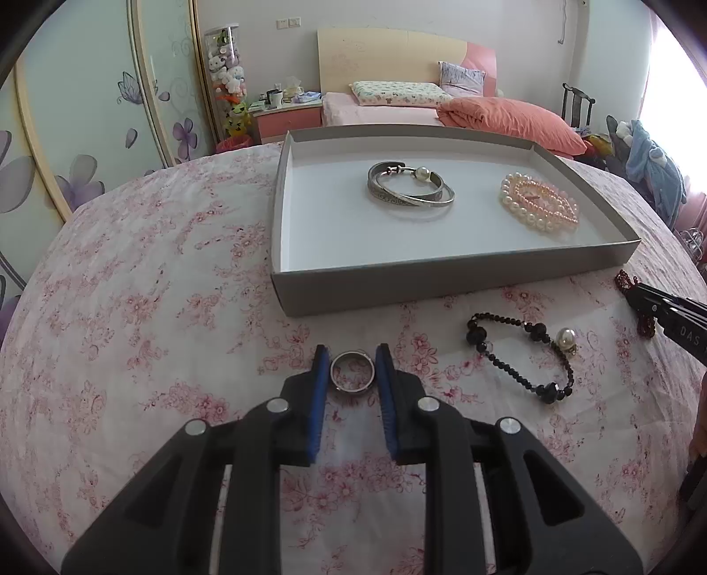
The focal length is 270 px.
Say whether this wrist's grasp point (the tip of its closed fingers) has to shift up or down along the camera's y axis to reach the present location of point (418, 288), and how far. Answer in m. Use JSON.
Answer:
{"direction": "up", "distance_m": 0.035}

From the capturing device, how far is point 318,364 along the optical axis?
0.343 feet

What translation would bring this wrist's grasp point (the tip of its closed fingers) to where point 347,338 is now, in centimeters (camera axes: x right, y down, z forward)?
(-0.2, -1.0, 0.5)

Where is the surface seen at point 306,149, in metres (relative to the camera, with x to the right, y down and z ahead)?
(-0.048, -0.146, 0.255)

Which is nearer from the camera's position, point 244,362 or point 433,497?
point 433,497

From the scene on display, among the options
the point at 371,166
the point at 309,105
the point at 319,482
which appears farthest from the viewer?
the point at 309,105

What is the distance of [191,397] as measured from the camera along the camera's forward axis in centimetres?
11.2

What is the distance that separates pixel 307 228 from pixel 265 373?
0.11 meters

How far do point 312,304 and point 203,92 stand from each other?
221.5 centimetres

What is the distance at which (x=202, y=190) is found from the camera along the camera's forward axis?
24.1 centimetres

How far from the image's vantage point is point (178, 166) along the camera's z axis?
0.976 feet

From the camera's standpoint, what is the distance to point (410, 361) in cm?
12.7

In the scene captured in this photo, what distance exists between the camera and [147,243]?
0.19 metres

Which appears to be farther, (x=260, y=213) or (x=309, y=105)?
(x=309, y=105)

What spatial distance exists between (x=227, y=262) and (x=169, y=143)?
1505 mm

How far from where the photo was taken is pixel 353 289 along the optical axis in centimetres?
13.0

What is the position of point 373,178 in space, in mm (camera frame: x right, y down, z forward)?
(17, -92, 214)

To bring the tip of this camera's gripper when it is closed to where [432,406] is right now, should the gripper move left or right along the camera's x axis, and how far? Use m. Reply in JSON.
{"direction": "right", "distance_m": 0.024}

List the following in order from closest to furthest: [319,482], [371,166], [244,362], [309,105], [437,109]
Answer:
[319,482] < [244,362] < [371,166] < [437,109] < [309,105]

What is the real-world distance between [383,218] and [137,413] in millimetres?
208

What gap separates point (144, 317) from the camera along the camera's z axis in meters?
0.14

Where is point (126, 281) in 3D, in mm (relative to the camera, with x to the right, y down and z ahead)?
(-182, -5, 162)

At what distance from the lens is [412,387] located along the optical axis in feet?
0.29

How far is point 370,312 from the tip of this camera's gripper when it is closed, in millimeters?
28

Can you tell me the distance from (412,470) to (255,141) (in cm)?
209.0

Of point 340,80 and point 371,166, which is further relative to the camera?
point 340,80

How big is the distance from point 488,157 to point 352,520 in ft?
1.19
